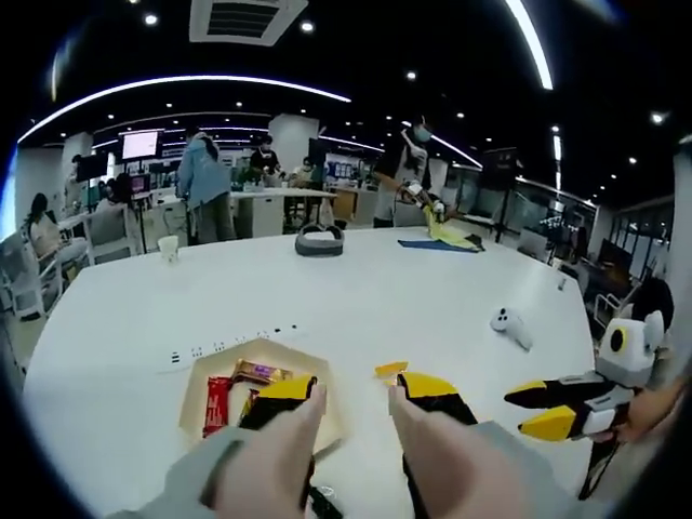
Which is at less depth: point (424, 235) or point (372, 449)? point (372, 449)
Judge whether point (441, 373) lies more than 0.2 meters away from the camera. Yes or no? yes
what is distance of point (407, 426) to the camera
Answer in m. approximately 0.075 meters
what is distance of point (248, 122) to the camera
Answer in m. approximately 4.383 meters
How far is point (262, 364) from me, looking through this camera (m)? approximately 0.301 meters
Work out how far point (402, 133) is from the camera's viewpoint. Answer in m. approximately 1.299 meters
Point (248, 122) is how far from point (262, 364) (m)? approximately 6.064 meters
